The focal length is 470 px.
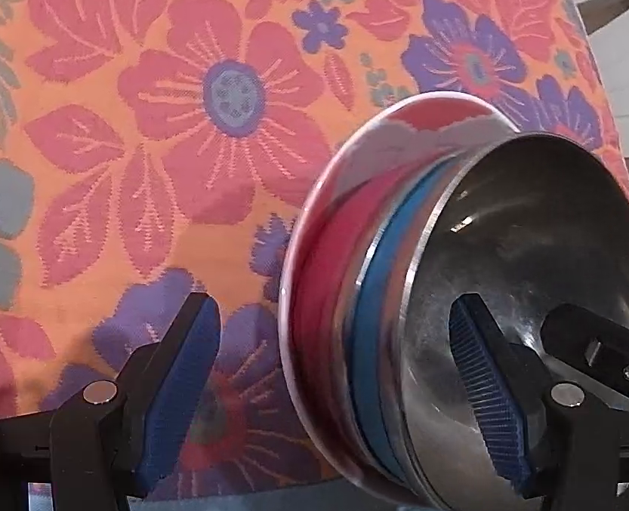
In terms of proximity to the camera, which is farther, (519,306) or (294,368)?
(519,306)

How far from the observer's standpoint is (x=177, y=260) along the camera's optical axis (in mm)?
178

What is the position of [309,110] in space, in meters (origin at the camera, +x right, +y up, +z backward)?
(-0.003, 0.068, -0.212)

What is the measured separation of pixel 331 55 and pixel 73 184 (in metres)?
0.142

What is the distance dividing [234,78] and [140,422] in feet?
0.544

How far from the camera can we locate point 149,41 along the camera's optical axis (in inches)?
7.21

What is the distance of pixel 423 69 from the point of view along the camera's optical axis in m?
0.246

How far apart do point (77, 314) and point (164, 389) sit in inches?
3.69

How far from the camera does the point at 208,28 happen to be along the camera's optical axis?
0.643 feet

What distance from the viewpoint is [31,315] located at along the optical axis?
15.0 cm

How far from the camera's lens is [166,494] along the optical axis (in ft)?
0.523

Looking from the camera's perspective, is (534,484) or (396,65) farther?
(396,65)

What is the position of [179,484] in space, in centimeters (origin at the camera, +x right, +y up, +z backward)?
(-5.3, -9.2, -16.2)

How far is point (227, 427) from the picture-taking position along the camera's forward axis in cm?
17.5

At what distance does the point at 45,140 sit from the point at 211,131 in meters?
0.072

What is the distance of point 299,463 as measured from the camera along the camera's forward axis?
0.183m

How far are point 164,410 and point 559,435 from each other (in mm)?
72

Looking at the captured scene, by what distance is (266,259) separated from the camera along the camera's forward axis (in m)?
0.193

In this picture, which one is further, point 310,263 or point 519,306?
point 519,306

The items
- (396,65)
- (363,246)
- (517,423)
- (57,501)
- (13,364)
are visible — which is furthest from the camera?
(396,65)

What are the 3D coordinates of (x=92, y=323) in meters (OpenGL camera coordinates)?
(-0.083, -0.028, -0.159)

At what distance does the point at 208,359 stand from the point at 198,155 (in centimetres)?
10.2

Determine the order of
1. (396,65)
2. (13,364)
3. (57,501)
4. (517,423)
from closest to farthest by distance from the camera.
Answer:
(57,501) → (517,423) → (13,364) → (396,65)
